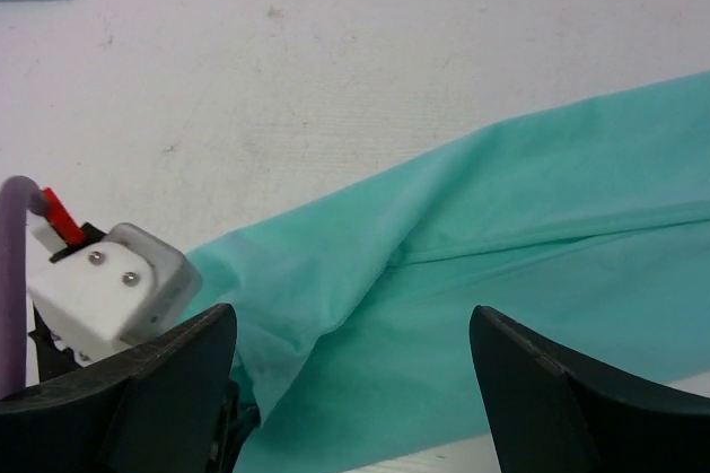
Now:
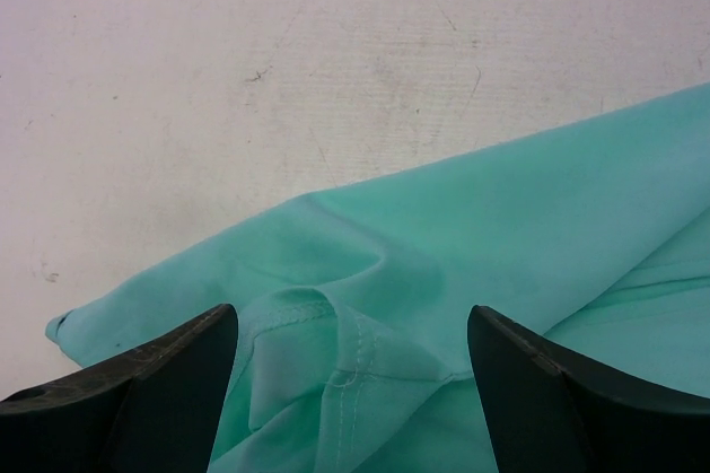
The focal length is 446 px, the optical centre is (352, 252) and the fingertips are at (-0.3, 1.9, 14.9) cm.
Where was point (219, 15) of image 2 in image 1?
[147, 105]
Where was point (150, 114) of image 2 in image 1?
[102, 175]
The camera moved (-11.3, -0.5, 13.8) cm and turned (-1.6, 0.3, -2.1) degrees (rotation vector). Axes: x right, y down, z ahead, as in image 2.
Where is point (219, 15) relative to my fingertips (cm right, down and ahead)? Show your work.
Match in image 1: (147, 105)
Lens distortion: small
Without the rotation = (147, 105) rotated by (1.6, -0.3, 2.1) degrees = (148, 83)
Disparity in x = 148 − 219 = -71 px
Pixels from centre = 148 − 352 = -204 px
Depth = (focal length × move right − pixels from centre × move ahead) / disparity = (446 × (-11.3) − (-204) × 13.8) / (-71) = (-5039.8 − (-2815.2)) / (-71) = -2224.6 / (-71) = 31.3 cm
Right of the camera ≈ -9.4 cm
Down from the camera ≈ -16.9 cm
From the fingertips = (right, down, depth) − fingertips = (-9.4, -16.9, 31.3) − (-0.3, 1.9, 14.9) = (-9.1, -18.8, 16.4) cm
Between the fingers? no
